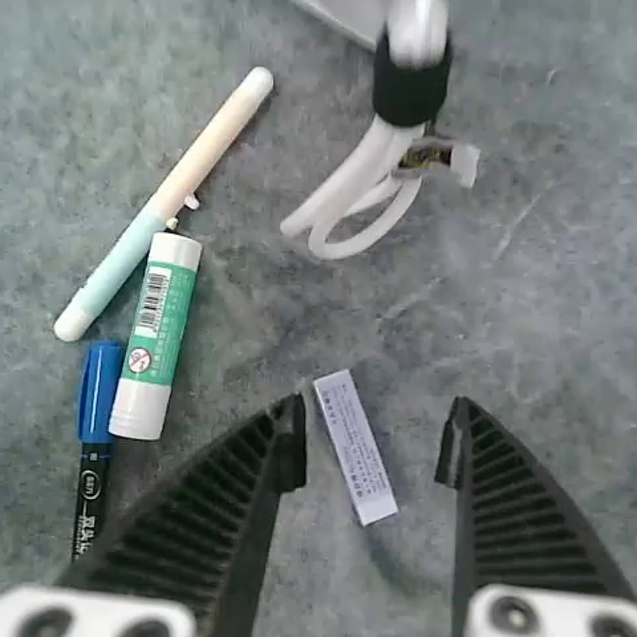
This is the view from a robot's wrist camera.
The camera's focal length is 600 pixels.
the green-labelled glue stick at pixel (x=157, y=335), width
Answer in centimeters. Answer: 2 cm.
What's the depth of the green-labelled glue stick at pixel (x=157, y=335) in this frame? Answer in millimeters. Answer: 243 mm.
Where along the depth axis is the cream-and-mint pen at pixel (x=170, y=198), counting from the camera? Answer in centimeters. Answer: 26 cm.
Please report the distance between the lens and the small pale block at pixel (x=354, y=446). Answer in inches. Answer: 10 in.
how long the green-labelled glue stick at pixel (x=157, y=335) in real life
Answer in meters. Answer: 0.08 m.
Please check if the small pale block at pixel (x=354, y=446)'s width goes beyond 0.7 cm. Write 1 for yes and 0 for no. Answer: 1
